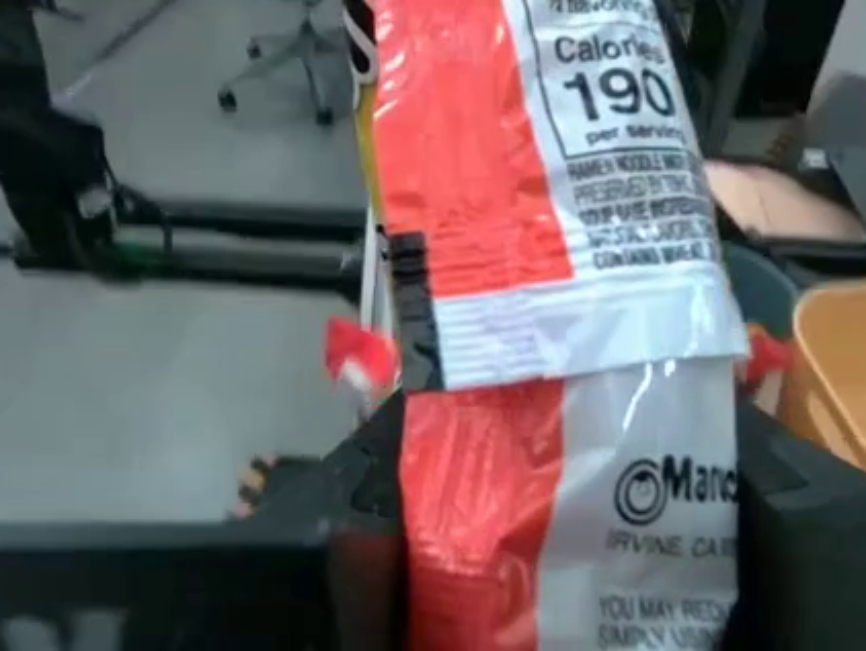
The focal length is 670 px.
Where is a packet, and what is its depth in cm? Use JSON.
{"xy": [575, 333], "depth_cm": 6.4}
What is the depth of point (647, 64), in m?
0.072
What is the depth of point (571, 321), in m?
0.064
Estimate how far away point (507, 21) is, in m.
0.073
